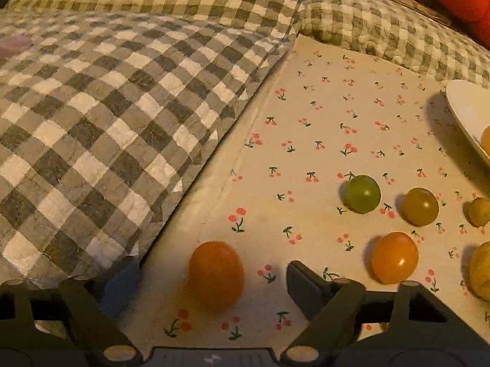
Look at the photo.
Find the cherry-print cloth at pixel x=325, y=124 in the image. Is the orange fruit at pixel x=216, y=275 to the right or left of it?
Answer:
Left.
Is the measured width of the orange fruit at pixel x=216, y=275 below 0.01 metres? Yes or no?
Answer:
No.
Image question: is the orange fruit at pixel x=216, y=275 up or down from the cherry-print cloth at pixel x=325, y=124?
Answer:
Down.
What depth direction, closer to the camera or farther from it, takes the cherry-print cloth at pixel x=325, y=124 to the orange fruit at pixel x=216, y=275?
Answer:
Closer.
